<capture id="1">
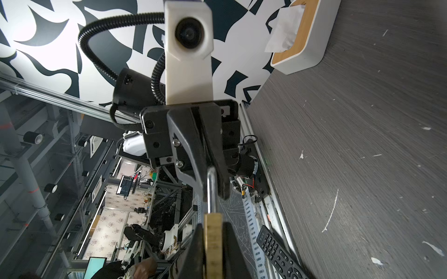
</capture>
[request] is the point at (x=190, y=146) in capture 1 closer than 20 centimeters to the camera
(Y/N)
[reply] Y.
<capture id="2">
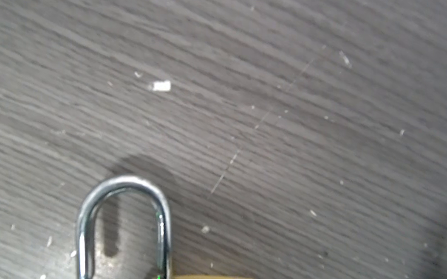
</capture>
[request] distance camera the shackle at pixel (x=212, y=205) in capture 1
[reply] 7.8 centimeters.
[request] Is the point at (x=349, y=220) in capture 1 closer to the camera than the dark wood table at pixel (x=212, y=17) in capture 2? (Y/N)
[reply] N.
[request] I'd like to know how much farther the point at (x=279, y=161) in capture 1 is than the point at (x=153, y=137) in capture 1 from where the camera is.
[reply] 26.5 centimeters.
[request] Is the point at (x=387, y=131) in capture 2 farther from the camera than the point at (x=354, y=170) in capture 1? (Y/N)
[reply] N.
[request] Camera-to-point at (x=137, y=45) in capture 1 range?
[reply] 52.8 centimeters.
